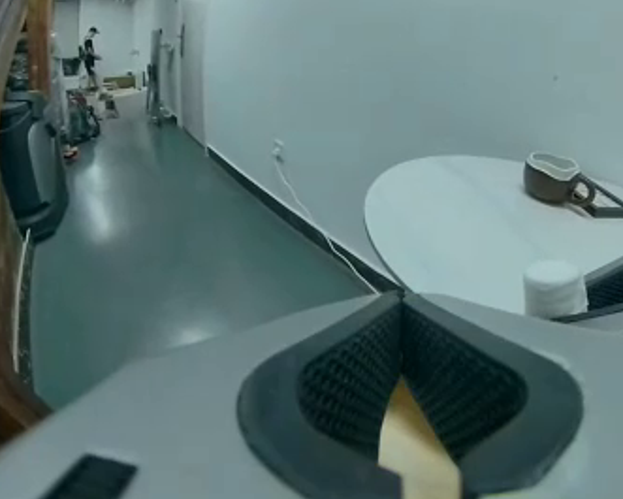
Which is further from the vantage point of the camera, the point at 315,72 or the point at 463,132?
the point at 315,72

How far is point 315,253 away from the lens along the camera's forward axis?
1487mm

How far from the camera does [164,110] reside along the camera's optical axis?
3.23 m

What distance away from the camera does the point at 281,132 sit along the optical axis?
142.2 centimetres

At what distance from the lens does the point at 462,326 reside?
8.2cm

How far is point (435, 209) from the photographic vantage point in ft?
1.20

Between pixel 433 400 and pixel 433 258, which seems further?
pixel 433 258

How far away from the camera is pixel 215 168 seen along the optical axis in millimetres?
2255

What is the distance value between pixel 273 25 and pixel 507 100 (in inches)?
48.45

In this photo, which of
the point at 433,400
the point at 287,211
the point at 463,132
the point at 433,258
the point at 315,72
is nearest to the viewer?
the point at 433,400

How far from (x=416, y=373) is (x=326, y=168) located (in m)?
1.20

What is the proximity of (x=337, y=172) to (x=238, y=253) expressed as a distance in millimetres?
655

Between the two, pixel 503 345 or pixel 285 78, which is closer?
pixel 503 345

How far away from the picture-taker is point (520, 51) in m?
0.45

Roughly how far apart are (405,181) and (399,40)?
613 millimetres

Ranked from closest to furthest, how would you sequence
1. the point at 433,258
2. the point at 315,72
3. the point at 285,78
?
the point at 433,258, the point at 315,72, the point at 285,78

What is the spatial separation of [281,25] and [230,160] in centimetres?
113.7

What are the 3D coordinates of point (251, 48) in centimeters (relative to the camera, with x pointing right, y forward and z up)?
(-41.4, 140.0, 111.0)

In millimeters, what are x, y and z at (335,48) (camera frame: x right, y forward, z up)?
(57, 919, 765)

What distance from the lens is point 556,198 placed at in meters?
0.35

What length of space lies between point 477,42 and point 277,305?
1.18 m

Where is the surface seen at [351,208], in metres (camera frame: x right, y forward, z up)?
(0.164, 1.206, 0.172)

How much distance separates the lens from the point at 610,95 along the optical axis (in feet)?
1.10
